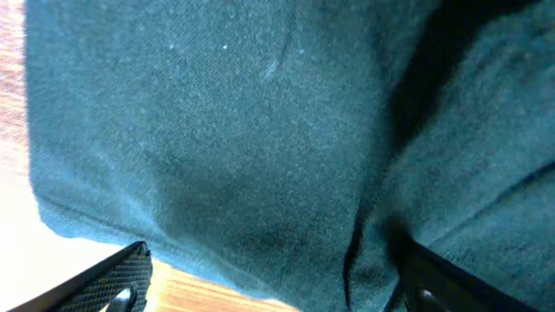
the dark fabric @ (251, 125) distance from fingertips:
2 in.
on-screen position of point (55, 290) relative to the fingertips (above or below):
Below.
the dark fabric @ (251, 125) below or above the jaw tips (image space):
Above.
